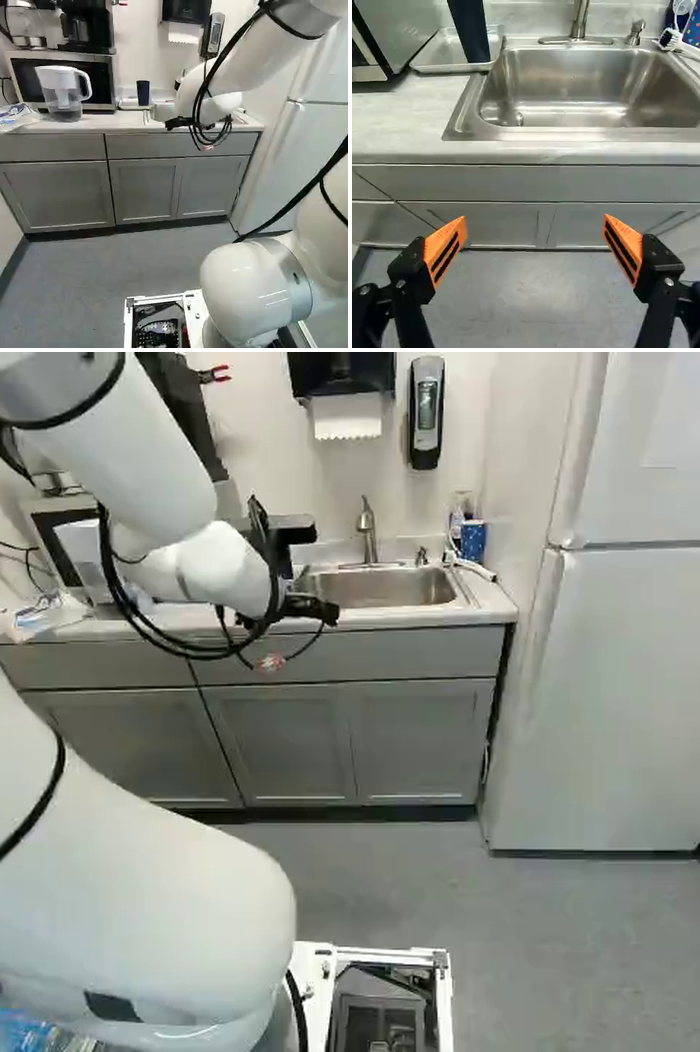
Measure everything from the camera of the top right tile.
more distant: the tray seen at (434,59) or the sink seen at (594,87) = sink
more distant: the spot at pixel (427,192) or the spot at pixel (473,145) = spot at pixel (427,192)
more distant: the spot at pixel (374,49) or the spot at pixel (397,300) = spot at pixel (374,49)
more distant: the spot at pixel (544,148) or the spot at pixel (378,69) = spot at pixel (378,69)
the spot at pixel (615,192) range from camera (centimeters) = 44.5
estimated 3D distance, the tray seen at (434,59) to the sink seen at (594,87) (centimeters) = 52.9
est. distance the spot at pixel (397,300) to the spot at pixel (374,49) (centimeters) = 49.3
